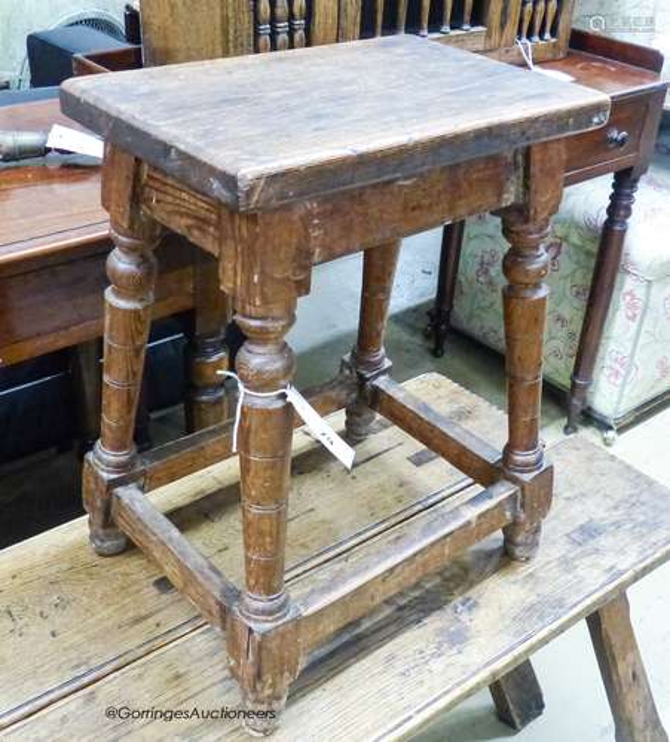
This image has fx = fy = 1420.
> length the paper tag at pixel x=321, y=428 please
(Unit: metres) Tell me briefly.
About 0.09 m, I think.
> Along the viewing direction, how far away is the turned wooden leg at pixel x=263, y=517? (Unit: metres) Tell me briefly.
Its depth is about 1.23 m.
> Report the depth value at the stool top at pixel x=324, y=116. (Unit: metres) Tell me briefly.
I'd say 1.23 m.
